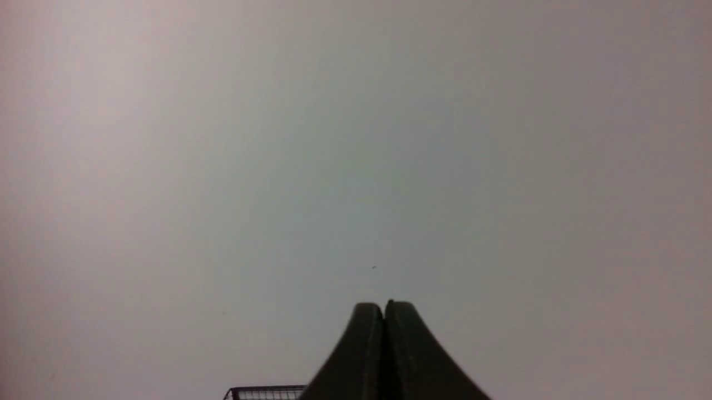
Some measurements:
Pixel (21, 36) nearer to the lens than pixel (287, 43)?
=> no
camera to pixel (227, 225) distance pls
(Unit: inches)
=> Roughly 28.7 in from the viewpoint.
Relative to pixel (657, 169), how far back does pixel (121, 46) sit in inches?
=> That's about 6.9 in.
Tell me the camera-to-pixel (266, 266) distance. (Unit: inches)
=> Its depth is about 28.4 in.
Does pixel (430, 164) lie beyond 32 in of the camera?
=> no
